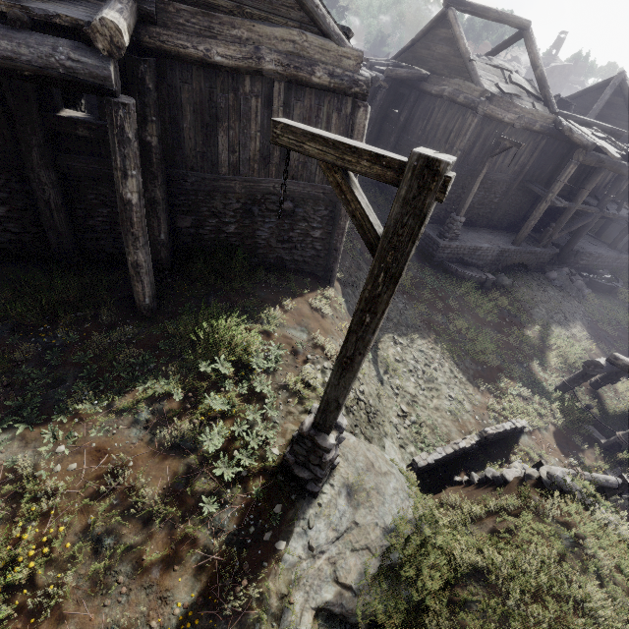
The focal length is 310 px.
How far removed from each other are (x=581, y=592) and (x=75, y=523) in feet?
21.6

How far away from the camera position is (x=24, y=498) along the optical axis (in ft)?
13.0

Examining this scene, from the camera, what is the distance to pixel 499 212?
18.3 meters

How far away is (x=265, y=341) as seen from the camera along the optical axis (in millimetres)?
7031

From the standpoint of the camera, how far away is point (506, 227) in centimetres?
1944

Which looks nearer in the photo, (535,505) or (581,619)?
(581,619)

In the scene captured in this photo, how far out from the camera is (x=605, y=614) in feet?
13.3

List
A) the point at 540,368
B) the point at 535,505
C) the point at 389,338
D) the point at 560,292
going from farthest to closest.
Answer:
the point at 560,292 → the point at 540,368 → the point at 389,338 → the point at 535,505

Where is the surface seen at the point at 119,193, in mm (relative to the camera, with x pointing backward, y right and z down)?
(-5395, -3346, -2082)

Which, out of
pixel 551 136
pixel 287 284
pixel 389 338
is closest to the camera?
pixel 287 284

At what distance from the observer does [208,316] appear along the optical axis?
22.8 feet

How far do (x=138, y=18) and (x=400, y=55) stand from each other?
1821cm

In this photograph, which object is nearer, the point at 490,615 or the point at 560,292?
the point at 490,615

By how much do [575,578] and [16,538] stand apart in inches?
284

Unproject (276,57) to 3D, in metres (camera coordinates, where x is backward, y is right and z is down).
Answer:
(-6.45, -0.78, -5.27)

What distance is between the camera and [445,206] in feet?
55.2

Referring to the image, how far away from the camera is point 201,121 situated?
6.91 meters

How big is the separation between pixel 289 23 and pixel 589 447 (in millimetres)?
14934

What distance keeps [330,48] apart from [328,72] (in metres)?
0.42

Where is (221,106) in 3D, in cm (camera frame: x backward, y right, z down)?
(-678, -200, -448)

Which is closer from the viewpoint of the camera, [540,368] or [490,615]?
[490,615]

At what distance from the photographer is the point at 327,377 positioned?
702 cm

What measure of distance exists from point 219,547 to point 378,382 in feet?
21.0
